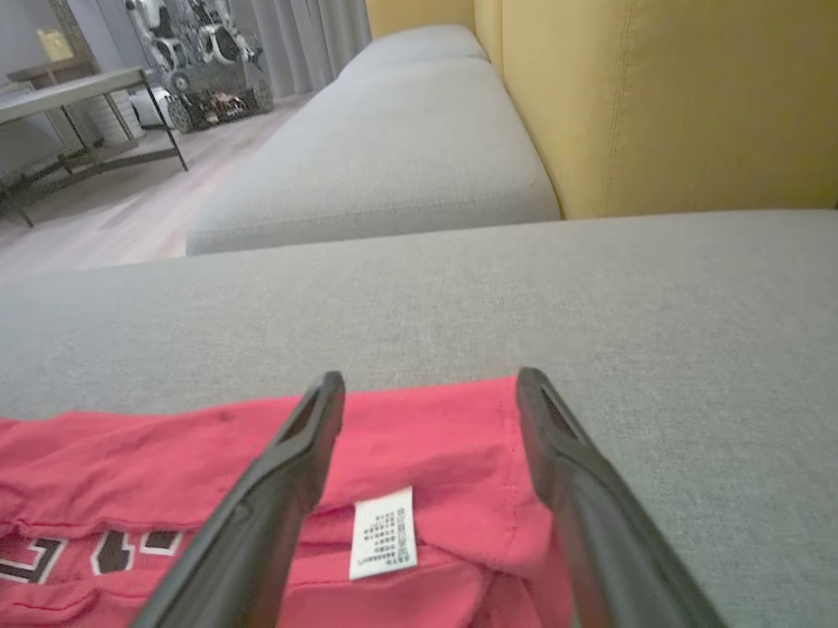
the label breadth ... 2.5 cm
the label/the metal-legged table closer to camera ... the label
